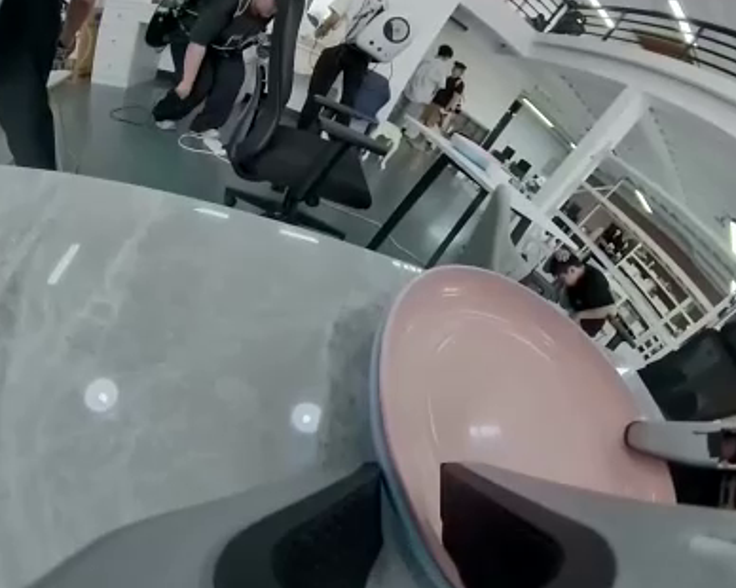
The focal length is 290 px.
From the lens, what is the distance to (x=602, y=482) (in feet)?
0.46

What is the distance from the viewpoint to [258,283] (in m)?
0.17

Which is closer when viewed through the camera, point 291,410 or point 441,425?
point 291,410

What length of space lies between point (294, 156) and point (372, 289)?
996mm

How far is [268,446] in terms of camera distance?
0.363 ft

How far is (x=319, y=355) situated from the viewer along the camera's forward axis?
155 mm

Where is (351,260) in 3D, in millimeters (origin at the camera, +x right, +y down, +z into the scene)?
(-13, -27, 231)

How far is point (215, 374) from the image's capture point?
0.12 metres

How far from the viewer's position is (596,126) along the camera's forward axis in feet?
7.59

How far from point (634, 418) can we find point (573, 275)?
1.99m

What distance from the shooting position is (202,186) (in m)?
1.46

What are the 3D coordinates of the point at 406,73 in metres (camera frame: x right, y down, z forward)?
(0.345, -2.407, 2.712)

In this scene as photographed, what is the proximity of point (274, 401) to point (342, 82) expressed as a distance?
300.2cm

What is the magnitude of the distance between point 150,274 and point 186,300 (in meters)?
0.03

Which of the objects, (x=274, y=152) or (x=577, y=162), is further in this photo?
(x=577, y=162)

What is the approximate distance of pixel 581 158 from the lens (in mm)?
2460

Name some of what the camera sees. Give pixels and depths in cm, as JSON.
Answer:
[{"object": "plate", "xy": [535, 389], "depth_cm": 19.7}]

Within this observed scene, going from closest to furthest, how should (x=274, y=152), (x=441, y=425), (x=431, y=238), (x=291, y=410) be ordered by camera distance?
(x=291, y=410)
(x=441, y=425)
(x=274, y=152)
(x=431, y=238)
